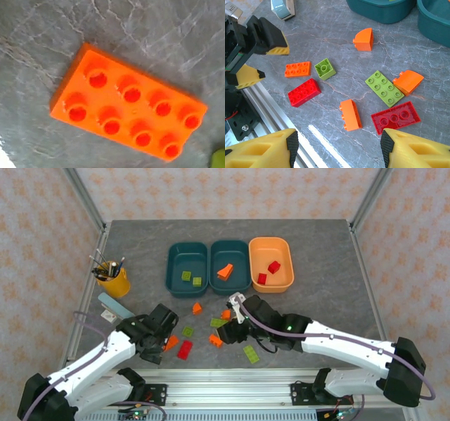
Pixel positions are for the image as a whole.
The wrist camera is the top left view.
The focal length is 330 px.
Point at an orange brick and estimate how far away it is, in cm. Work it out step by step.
Pixel: (129, 113)
Endpoints: (111, 140), (145, 73)
Size in pixels = √((145 − 111)² + (140 − 73)²) = 75 px
Physical size ≈ 3.2 cm
Depth = focal length × physical size / size in pixels = 330 × 3.2 / 75 = 14.1 cm
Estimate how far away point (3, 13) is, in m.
0.122
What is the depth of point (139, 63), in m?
0.143
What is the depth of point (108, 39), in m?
0.136
